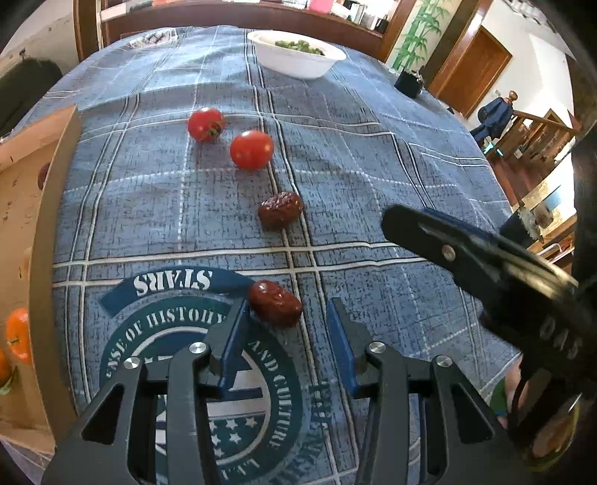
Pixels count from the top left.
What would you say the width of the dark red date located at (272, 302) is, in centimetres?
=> 2.1 cm.
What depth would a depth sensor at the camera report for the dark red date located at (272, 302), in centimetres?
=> 11.7 cm.
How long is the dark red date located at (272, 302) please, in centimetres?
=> 3.1 cm.
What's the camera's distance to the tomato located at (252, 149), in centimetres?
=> 15.7 cm.
